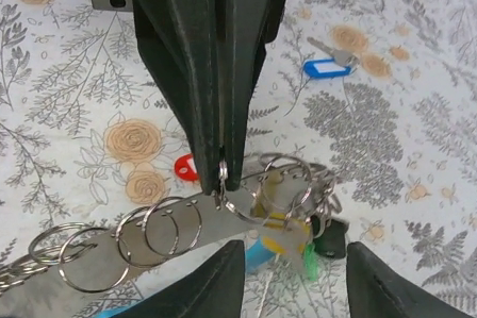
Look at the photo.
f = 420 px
With the camera turned upside down around its lens axis, which side of the red tag near (184,166) would the blue tag near (322,68) be on, right or left?
A) left B) right

A) left

Were the wrist camera rolled upside down about its lens axis, would the red tag near (184,166) show up to the left or right of the blue tag near (322,68)?
A) left B) right

B) right

